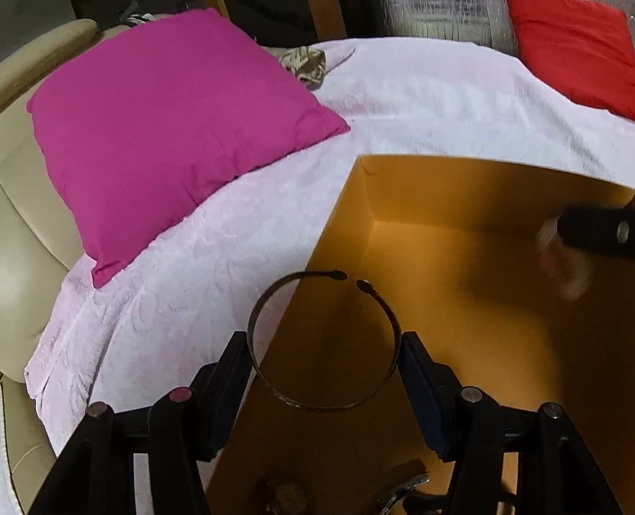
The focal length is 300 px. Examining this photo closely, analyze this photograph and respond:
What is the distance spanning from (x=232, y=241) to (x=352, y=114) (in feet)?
0.998

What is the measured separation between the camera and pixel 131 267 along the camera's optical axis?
0.290 meters

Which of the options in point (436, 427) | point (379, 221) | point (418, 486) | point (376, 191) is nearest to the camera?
point (436, 427)

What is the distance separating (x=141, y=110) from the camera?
10.91 inches

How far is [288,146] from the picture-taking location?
35.3 cm

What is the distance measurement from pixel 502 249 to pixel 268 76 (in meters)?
0.353

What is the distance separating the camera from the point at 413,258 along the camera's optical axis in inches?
7.60

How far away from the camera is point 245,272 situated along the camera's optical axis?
0.238m

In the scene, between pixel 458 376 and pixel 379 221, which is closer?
pixel 458 376

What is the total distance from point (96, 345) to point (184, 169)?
212 millimetres

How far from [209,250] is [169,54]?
11.37 inches

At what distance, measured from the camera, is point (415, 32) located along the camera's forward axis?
685mm

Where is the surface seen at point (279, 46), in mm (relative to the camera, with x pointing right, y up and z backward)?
(-115, 625, -711)

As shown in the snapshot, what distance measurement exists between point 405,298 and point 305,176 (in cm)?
19.2

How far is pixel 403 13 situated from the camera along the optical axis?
649mm

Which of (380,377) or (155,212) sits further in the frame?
(155,212)

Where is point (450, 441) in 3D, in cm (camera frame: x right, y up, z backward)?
(3.3, -4.7, -5.9)

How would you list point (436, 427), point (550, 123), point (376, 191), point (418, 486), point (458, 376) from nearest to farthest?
point (436, 427)
point (418, 486)
point (458, 376)
point (376, 191)
point (550, 123)

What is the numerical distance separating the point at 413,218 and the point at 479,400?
0.525 feet

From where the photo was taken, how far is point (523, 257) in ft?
0.544

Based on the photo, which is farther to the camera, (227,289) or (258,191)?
(258,191)

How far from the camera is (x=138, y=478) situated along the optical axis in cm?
14.5

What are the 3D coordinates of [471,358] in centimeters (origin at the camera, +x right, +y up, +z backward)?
(8.4, -5.5, -14.0)
